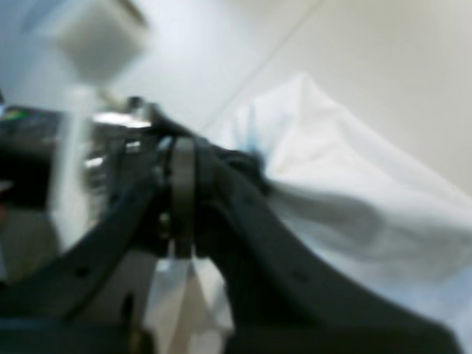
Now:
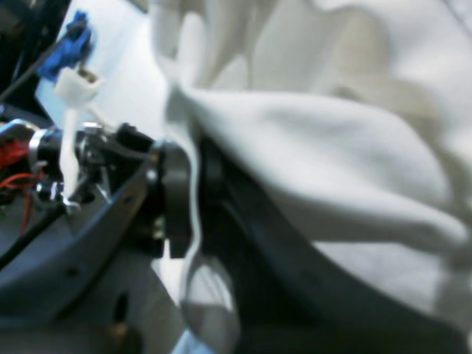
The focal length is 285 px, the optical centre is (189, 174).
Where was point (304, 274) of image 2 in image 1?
on the gripper
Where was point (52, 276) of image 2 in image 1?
on the gripper
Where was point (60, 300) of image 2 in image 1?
on the gripper
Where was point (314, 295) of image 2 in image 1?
on the gripper
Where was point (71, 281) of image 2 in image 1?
on the gripper
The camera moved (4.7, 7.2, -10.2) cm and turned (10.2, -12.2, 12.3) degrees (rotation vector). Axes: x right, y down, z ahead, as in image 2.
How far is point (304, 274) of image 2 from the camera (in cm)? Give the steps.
Same point in image 1: it moves with the camera, so can't triangulate
Depth by eye ≈ 5.8 cm
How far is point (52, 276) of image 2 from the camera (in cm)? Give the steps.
Same point in image 1: it moves with the camera, so can't triangulate
Depth by eye ≈ 5.7 cm
